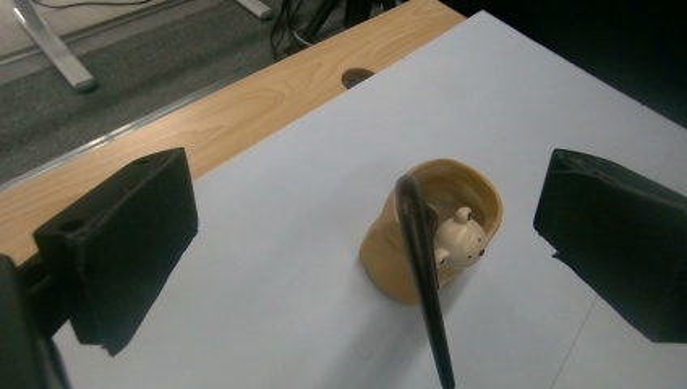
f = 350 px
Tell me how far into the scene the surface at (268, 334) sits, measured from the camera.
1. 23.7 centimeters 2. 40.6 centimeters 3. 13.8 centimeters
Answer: 1
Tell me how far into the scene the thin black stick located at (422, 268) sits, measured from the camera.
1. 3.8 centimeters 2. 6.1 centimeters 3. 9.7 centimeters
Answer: 3
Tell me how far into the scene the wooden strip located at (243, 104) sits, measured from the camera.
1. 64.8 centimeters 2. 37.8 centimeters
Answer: 2
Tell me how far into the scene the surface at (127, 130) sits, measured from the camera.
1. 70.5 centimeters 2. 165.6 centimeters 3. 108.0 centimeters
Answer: 3
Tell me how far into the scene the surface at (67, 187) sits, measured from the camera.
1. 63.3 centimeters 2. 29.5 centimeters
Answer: 2
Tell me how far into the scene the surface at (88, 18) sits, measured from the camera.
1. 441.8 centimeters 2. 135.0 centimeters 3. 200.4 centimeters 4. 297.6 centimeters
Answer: 2
